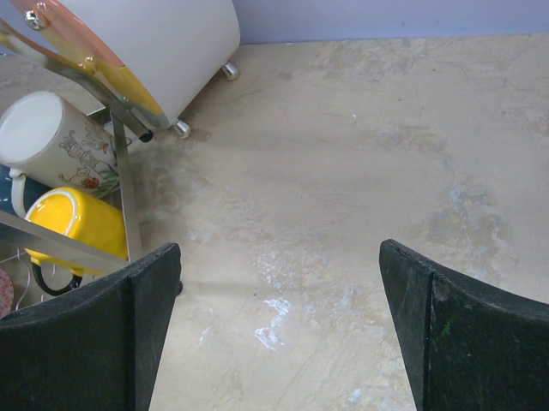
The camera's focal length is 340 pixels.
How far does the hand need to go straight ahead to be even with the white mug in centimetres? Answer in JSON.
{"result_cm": 20.6}
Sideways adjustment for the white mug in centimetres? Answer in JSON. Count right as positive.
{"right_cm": -25.0}
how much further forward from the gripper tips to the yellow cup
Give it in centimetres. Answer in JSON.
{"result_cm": 13.7}
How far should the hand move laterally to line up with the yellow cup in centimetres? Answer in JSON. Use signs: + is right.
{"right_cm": -21.9}
